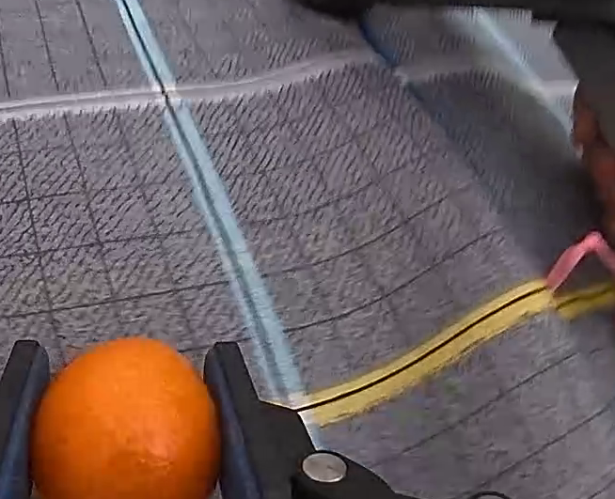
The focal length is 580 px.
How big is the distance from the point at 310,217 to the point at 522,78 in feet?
0.545

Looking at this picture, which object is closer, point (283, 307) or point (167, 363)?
point (167, 363)

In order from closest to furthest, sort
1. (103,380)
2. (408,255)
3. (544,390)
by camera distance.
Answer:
(103,380) → (544,390) → (408,255)

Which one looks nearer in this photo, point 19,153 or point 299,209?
point 19,153

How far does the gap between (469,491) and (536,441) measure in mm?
20

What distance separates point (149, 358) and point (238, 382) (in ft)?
0.054

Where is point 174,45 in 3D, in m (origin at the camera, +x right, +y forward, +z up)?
(-0.045, 0.195, 0.073)

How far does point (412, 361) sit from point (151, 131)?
10.2 cm

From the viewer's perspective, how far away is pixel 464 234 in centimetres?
16.7

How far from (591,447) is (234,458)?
96 millimetres

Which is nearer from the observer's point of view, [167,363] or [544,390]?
[167,363]

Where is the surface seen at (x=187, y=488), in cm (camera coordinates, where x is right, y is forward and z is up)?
(-1.8, 9.0, -4.0)

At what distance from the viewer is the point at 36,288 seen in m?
0.129

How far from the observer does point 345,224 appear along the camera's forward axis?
17.3cm

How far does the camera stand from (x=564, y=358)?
5.58 inches

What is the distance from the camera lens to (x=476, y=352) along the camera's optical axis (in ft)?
0.479

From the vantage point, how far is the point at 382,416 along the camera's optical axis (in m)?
0.143

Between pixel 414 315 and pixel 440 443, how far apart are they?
0.036 m

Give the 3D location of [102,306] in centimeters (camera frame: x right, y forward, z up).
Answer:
(-4.9, 13.4, -1.4)

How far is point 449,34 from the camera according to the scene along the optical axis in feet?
0.882

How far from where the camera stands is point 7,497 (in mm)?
68

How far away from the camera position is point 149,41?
193 millimetres

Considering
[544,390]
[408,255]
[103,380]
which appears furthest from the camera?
[408,255]
